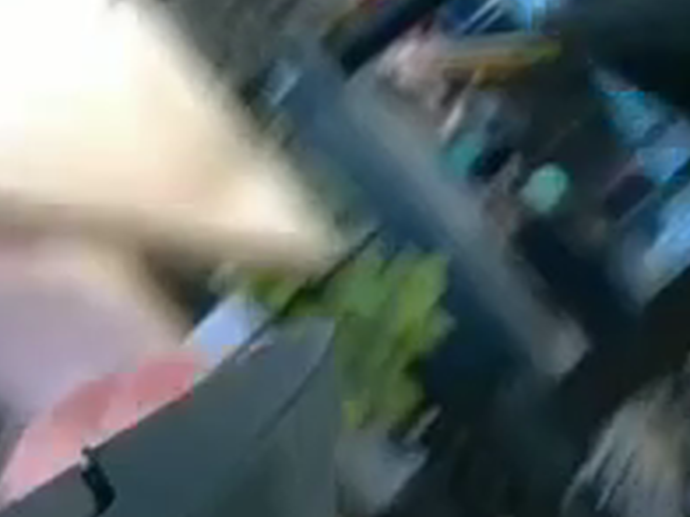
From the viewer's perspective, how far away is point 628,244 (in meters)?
1.235

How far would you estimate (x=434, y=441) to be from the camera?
818 millimetres

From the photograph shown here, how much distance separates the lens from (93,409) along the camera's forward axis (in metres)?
0.511

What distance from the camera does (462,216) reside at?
1.153 metres

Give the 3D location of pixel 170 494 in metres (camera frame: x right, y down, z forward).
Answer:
(-0.010, 0.014, 0.074)

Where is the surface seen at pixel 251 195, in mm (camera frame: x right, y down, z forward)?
(-40, -29, 520)

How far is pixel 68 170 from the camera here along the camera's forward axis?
1.166 ft

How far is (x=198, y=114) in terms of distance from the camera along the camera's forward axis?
54.4 centimetres

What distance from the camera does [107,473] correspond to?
7.7 cm

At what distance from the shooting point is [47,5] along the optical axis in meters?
0.463

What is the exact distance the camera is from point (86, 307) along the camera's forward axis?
1.737ft
